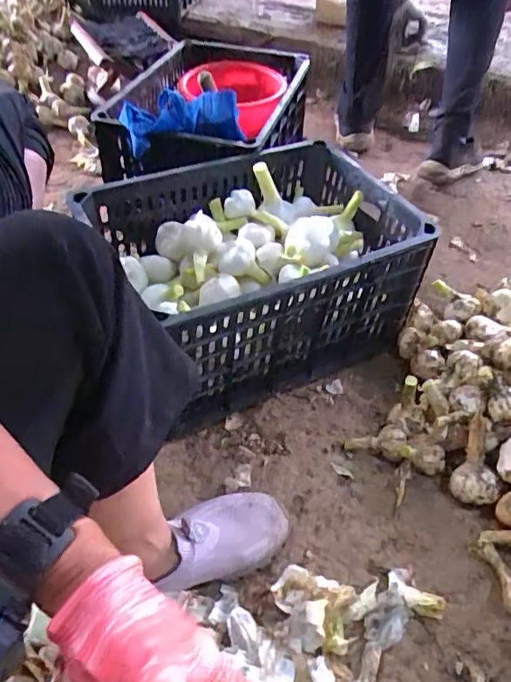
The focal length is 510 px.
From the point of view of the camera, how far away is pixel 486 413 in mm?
662

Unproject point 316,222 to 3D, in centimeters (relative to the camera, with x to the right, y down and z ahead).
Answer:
(8.7, -17.0, 74.0)

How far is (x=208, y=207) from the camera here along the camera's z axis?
79.3cm

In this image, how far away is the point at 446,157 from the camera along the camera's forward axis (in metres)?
1.042

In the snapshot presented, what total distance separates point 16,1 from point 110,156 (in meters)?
1.195

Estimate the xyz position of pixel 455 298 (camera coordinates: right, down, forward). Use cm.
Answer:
(32.8, -6.9, 84.1)

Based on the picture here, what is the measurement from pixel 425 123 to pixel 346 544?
3.205ft

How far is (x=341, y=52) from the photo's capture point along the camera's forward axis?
45.16 inches

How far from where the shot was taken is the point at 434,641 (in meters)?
0.541

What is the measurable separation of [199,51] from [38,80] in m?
0.518

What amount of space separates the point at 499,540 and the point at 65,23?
5.882 ft

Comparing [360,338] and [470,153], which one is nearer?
[360,338]

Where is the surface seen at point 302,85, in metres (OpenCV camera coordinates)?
(0.086, -0.471, 0.945)

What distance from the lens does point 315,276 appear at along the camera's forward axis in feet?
1.977

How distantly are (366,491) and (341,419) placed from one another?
0.115 m

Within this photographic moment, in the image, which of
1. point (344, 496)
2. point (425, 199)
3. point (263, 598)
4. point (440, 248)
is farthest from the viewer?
point (425, 199)

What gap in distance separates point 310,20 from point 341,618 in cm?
117.8

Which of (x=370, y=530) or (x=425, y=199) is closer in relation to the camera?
(x=370, y=530)

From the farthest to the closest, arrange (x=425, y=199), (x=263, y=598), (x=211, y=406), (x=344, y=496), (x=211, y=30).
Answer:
(x=211, y=30), (x=425, y=199), (x=211, y=406), (x=344, y=496), (x=263, y=598)

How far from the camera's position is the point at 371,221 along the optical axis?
0.783m

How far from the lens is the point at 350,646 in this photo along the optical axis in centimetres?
52.7

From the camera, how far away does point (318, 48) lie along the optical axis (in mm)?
1205

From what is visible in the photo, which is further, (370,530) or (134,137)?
(134,137)
